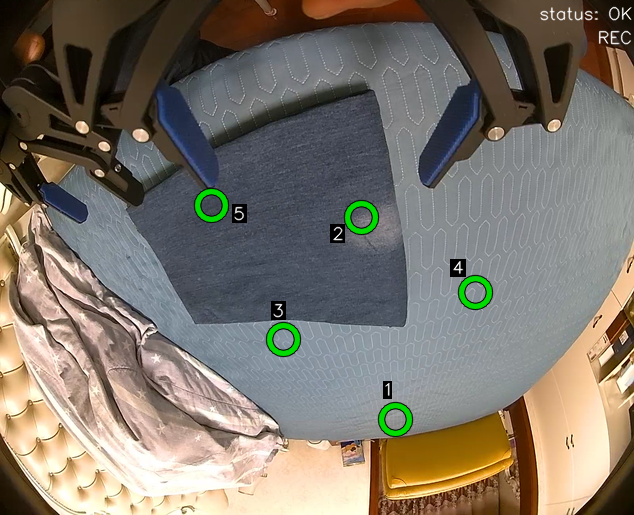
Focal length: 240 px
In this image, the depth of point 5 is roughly 24.5 cm.
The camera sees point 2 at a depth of 24.4 cm.
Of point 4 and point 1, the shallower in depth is point 4.
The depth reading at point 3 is 45.6 cm.
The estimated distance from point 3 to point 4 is 35.9 cm.
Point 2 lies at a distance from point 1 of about 100.7 cm.
